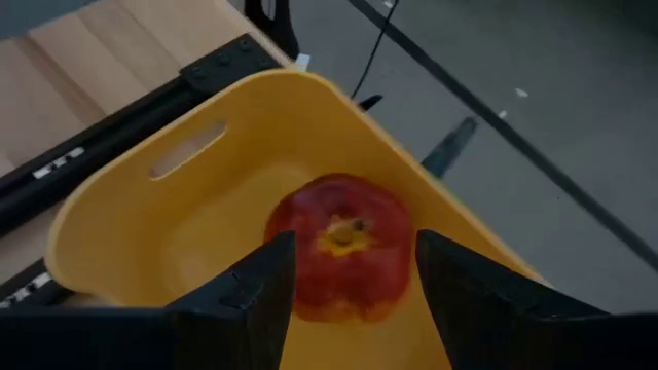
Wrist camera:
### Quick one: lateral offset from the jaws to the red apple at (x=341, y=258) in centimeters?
0.6 centimeters left

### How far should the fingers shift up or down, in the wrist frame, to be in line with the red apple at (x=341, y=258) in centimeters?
2.0 centimeters down

